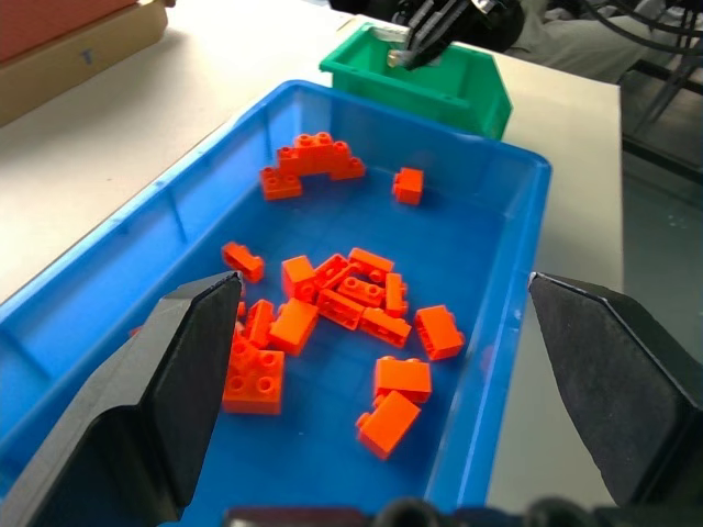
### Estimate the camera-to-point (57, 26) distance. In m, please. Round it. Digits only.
0.40

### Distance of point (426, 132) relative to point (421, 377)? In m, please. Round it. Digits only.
0.20

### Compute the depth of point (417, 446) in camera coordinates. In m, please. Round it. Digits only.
0.23

